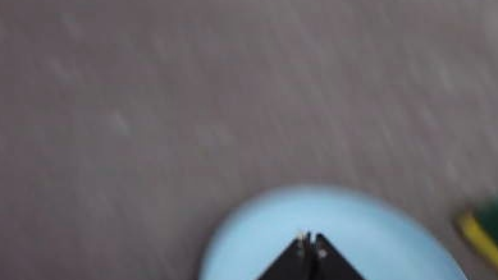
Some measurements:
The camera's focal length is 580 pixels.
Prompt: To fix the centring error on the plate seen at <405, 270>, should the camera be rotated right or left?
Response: right

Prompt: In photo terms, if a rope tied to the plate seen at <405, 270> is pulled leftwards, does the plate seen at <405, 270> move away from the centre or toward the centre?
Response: toward the centre

